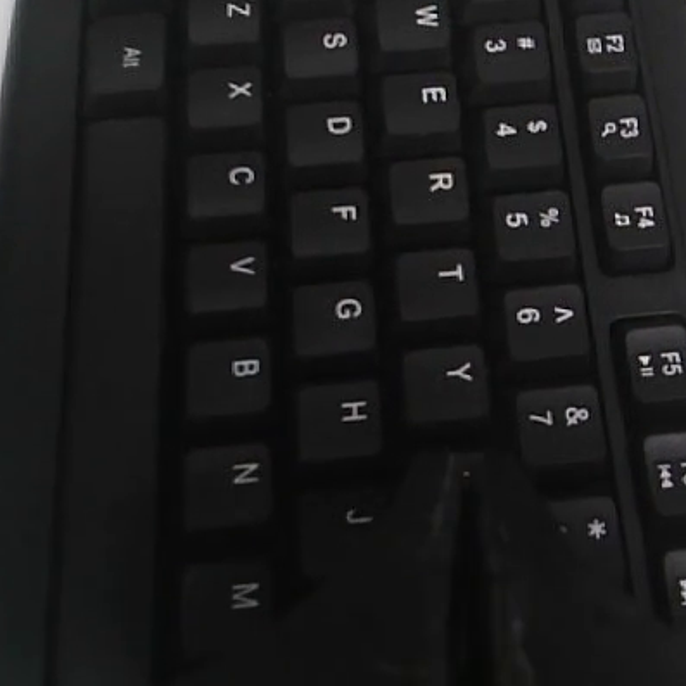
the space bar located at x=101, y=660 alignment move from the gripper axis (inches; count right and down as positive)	-2.3, 1.0
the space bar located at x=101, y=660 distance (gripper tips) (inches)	2.5
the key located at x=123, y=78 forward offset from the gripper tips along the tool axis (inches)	3.0
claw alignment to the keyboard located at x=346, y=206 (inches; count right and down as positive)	-0.8, -1.5
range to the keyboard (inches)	6.3
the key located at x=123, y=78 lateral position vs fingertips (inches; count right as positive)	-2.6
